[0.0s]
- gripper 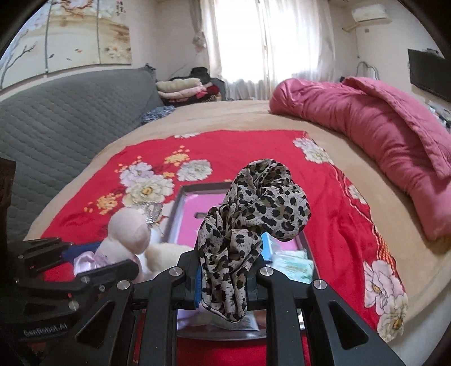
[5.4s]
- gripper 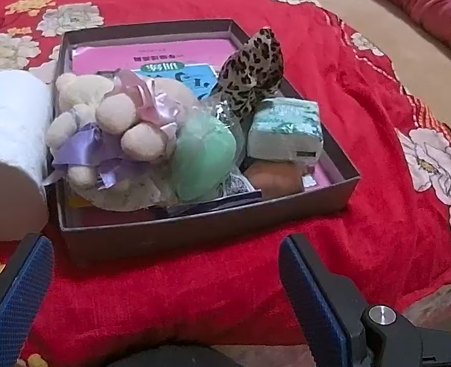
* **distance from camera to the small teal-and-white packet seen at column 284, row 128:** 0.263 metres.
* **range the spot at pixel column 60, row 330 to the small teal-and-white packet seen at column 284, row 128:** 0.205 metres.
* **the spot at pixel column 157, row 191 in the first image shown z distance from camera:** 0.443 metres.
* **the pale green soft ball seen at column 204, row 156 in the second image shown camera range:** 0.244 metres.
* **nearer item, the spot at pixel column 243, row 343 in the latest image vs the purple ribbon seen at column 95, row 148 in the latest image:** The purple ribbon seen at column 95, row 148 in the latest image.
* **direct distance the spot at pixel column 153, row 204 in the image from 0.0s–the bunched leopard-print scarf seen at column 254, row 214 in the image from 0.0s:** 0.349 metres.
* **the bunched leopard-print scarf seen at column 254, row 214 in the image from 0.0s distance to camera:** 0.095 metres.
